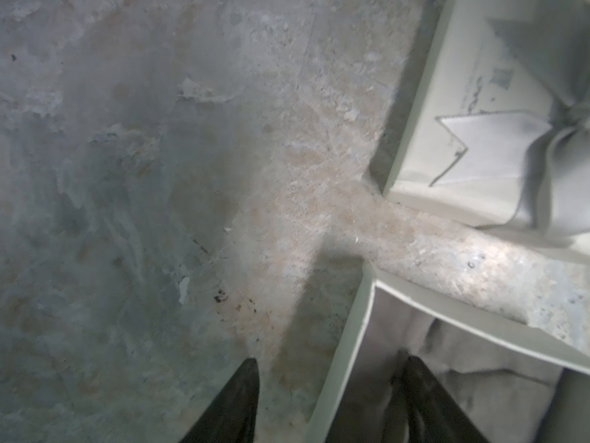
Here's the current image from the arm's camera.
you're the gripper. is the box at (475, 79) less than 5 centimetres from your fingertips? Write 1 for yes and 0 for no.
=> 0
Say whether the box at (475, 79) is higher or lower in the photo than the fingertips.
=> higher
